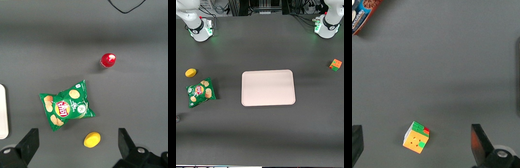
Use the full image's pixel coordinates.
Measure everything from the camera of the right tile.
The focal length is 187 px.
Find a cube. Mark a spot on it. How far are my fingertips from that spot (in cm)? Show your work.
Where the fingertips would meet: at (415, 125), depth ~ 16.3 cm
Cube: at (416, 136), depth ~ 52.3 cm
Forward = object depth - fingertip depth = 52.3 - 16.3 = 36.0 cm
Right of the fingertips ~ -2.5 cm
Down from the fingertips ~ 14.9 cm
Distance = sqrt(forward**2 + right**2 + down**2) = sqrt(36.0**2 + (-2.5)**2 + 14.9**2) = 39.0 cm
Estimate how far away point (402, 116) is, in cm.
57.0
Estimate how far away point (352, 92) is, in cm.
55.8
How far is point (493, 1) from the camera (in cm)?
52.5
